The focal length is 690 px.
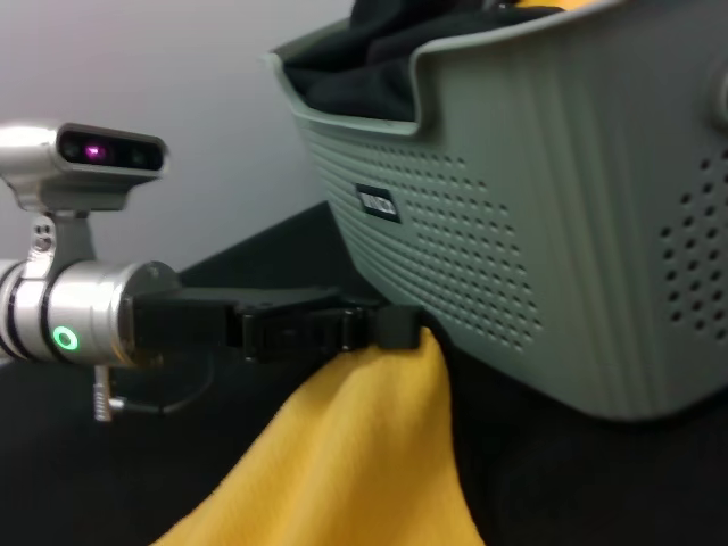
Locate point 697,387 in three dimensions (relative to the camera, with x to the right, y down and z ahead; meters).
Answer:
(0.144, 0.050, 0.307)

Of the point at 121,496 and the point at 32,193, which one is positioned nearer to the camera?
the point at 32,193

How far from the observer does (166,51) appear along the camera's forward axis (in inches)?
26.49

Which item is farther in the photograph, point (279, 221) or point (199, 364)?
point (279, 221)

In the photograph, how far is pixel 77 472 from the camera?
1.428ft

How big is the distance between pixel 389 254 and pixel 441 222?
3.62 inches

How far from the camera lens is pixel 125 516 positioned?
15.00 inches

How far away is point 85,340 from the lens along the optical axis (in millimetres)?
312

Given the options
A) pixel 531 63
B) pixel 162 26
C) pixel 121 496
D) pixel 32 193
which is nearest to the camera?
pixel 531 63

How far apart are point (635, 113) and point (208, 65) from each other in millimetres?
538

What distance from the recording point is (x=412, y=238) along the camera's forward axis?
0.376 metres

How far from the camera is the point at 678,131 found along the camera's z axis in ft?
0.812

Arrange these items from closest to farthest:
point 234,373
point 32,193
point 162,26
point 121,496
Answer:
point 32,193
point 121,496
point 234,373
point 162,26

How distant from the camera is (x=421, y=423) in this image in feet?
1.015

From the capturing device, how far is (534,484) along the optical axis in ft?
1.008

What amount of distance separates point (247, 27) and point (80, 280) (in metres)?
0.445

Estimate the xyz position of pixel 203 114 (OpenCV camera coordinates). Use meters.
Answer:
(-0.171, -0.163, 0.703)

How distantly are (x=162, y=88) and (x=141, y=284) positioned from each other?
1.375 feet

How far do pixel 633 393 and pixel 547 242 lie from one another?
0.081 meters

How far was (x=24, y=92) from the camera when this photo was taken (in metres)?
0.645

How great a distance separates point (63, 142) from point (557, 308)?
0.238 meters

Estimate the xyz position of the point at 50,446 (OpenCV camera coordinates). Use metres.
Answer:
(-0.219, 0.117, 0.475)

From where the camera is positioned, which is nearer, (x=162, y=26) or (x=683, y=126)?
(x=683, y=126)
